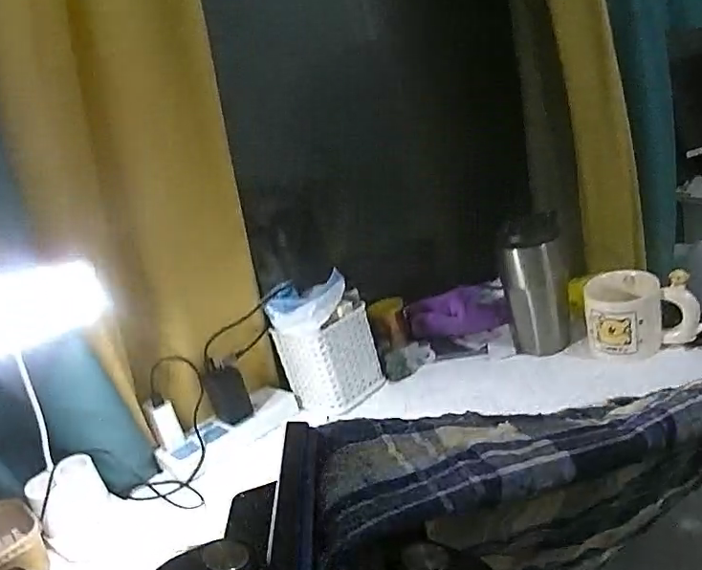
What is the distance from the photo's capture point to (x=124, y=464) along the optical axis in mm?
625

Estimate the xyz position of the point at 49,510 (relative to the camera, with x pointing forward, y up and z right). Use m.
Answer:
(0.533, -0.242, -0.321)

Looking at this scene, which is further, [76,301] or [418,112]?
[418,112]

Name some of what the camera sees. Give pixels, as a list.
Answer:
- plaid pants [564,450]

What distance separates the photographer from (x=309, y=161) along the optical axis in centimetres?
83.1

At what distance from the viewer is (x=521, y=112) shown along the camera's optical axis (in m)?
0.976

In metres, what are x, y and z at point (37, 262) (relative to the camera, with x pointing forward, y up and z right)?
(0.483, 0.021, -0.288)

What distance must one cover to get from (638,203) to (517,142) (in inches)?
9.68

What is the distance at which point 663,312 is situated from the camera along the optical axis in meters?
0.635

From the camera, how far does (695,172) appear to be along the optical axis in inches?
49.70

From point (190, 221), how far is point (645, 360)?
1.805 feet

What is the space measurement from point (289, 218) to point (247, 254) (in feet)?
0.504

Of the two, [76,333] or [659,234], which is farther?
[659,234]

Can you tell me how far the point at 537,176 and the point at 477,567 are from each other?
0.993m

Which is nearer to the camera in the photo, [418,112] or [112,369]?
[112,369]

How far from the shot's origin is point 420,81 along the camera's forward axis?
90.6 centimetres

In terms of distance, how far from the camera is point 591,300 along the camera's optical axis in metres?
0.637

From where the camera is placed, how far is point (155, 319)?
2.169 feet
